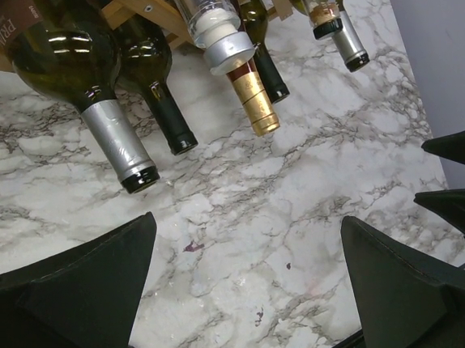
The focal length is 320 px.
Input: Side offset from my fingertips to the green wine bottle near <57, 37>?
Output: left 13.0 cm
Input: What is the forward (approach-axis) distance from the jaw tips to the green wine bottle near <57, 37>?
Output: about 12.7 cm
